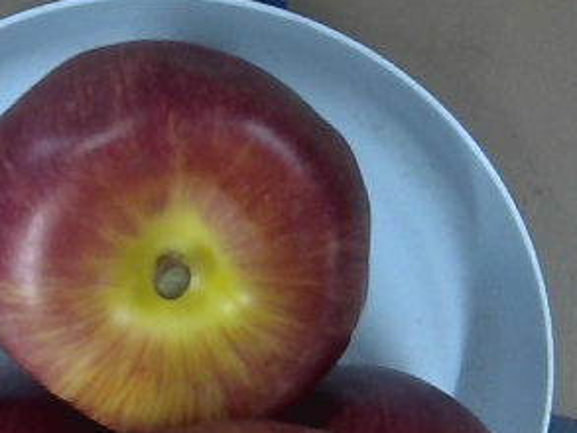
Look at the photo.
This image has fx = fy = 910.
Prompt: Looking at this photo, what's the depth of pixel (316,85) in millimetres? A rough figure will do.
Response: 212

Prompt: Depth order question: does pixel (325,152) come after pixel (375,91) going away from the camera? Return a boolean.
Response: false

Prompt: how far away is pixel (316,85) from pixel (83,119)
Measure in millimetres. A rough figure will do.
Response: 75

